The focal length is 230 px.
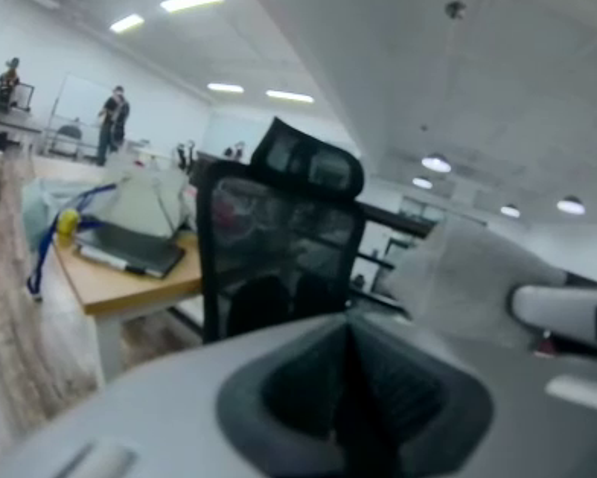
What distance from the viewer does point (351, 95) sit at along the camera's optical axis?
8.554 ft

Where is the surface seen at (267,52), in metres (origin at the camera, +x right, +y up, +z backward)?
(-0.691, 3.222, -3.274)

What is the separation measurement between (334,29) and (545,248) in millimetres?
7494

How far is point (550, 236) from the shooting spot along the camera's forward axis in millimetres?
4106

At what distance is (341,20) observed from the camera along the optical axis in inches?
61.74

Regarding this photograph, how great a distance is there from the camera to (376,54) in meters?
2.29

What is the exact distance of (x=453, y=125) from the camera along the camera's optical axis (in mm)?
3380

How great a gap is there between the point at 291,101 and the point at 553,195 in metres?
7.28

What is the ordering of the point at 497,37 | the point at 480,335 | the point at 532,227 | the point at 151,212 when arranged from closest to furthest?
the point at 480,335 → the point at 151,212 → the point at 497,37 → the point at 532,227

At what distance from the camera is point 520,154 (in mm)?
3112

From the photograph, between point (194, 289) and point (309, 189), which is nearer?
point (194, 289)

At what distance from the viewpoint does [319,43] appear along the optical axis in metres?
1.61

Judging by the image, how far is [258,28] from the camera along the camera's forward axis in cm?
265.6

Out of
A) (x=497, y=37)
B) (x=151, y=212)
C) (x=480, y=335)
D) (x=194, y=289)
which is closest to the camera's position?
(x=480, y=335)

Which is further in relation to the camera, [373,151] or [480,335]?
[373,151]

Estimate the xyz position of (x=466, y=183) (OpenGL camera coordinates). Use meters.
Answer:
(4.670, 1.460, -5.162)

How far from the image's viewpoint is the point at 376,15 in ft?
5.83

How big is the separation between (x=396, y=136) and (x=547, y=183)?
157.29 inches

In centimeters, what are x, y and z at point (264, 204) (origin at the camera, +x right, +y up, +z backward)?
(-8.3, 8.1, -55.2)

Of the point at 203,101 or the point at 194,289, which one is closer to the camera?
the point at 194,289

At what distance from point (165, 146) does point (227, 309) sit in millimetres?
6411

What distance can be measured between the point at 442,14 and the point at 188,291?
3.34m

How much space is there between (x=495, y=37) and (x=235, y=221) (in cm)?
338.3
